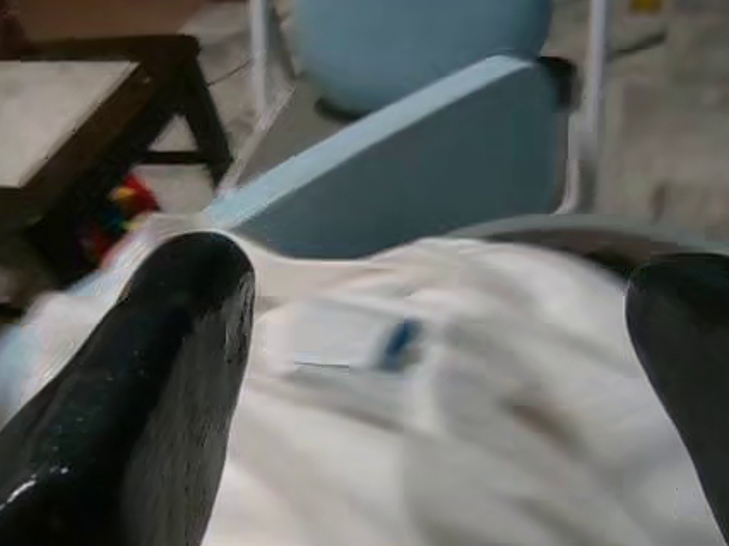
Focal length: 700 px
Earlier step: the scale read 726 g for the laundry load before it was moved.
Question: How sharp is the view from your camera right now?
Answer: Most of the scene is blurry, with smeared details that suggest motion.

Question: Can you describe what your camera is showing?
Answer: My two black gripper fingers are over a heap of white fabric with a small white and blue item on it, with a blue-grey chair and a dark-framed table behind.

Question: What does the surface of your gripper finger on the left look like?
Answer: It is black and shiny on its upper side, with a rougher, duller inner face.

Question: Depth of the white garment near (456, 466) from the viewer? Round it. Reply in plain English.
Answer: It's about 16 cm away.

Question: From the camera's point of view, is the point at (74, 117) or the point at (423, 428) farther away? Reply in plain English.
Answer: The point at (74, 117) is more distant.

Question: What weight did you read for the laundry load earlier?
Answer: 726 g

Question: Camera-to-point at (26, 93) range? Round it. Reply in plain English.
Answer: That's 94 cm.

